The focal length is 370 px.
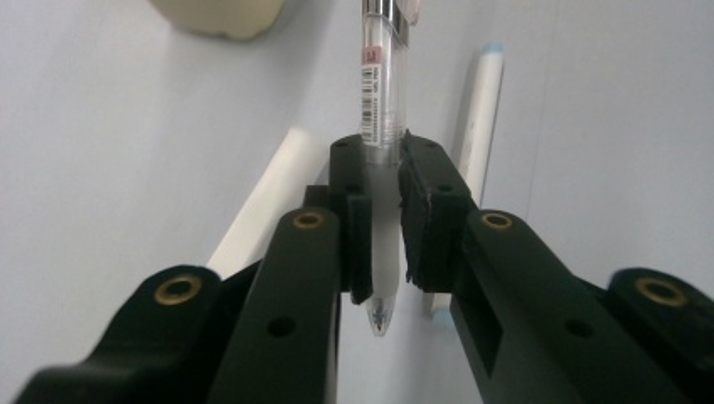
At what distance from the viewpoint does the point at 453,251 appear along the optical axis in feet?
0.273

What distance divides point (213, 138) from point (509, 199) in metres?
0.164

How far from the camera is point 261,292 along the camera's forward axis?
0.192 feet

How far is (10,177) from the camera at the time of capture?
0.718 feet

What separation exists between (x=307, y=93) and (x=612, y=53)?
0.167m

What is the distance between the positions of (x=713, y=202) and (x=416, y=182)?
169 mm

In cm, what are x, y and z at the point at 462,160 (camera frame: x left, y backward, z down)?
(-5.1, -17.8, -2.0)

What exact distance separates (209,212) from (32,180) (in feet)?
0.385

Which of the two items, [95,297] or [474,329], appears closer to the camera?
[474,329]

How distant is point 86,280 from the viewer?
7.63 inches

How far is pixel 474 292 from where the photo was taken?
0.076 meters

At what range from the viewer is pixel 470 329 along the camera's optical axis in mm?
74

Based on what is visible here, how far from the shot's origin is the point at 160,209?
20.0 centimetres

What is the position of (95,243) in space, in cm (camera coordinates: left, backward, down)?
(14.4, -19.9, 2.3)

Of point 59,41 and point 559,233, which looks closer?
point 559,233

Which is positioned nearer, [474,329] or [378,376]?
[474,329]

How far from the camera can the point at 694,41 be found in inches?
7.50
